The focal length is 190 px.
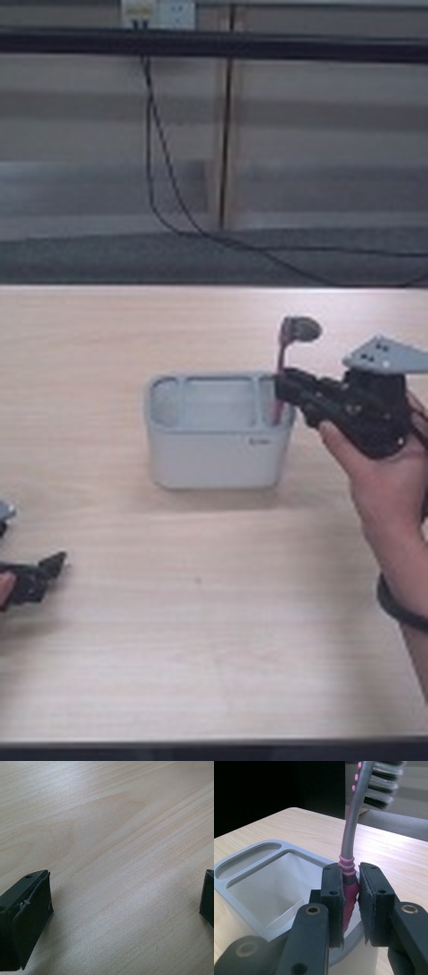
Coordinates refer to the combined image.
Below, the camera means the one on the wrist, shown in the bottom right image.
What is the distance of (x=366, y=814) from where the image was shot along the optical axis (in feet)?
6.289

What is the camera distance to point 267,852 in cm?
21.0

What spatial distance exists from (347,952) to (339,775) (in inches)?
54.17

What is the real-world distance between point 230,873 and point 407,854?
0.289 m

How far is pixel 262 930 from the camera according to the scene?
95 mm

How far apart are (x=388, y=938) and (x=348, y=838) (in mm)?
47

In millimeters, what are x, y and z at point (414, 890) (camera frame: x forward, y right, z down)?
(271, 134, 33)

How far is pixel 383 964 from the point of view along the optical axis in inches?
7.73

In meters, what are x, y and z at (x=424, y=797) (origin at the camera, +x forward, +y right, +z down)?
(1.238, 0.689, -0.471)

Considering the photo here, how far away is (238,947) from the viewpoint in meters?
0.057

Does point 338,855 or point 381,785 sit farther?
point 338,855

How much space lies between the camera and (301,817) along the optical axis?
552mm

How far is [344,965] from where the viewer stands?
10.1 centimetres

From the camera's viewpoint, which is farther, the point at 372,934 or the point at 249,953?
the point at 372,934

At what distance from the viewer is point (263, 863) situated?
178mm

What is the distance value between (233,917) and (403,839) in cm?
33.5

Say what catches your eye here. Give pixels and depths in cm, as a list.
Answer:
- holder [260,878]: 18.8 cm

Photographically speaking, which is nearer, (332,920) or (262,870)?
(332,920)
